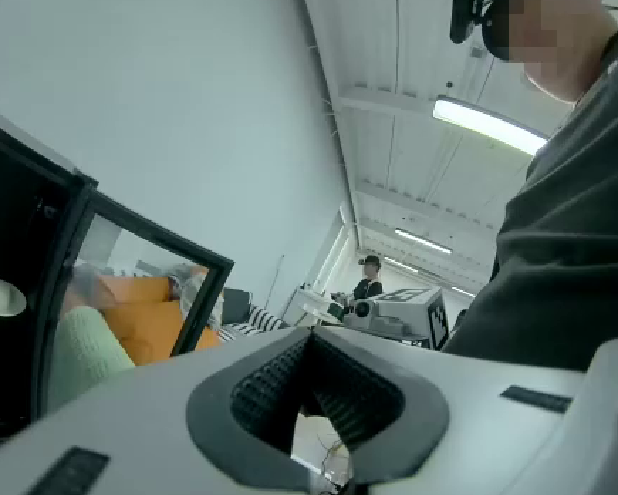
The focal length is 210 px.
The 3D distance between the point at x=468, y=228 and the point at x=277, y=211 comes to 2.6 m.
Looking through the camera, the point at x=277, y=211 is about 1.9 m away.
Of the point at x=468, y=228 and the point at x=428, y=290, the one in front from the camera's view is the point at x=428, y=290.
